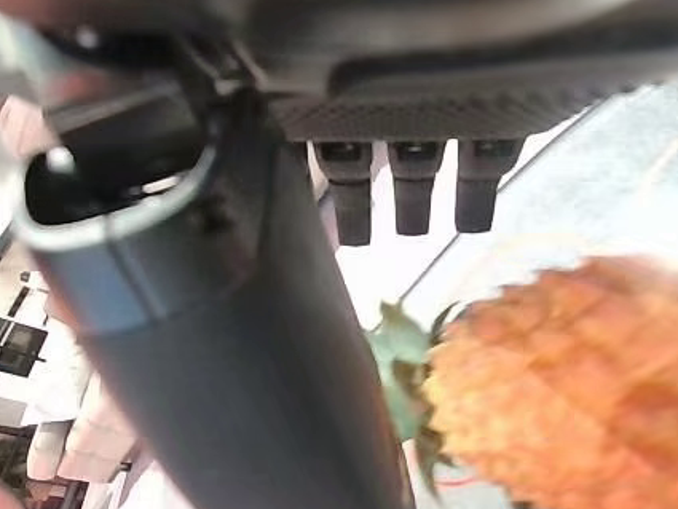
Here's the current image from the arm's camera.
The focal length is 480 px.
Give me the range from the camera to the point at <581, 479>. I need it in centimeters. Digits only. 8.9
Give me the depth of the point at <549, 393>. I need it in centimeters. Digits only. 9.6
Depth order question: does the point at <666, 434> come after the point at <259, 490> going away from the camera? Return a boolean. True
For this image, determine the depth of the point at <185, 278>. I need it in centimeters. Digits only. 4.3
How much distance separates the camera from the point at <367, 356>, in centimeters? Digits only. 7.1
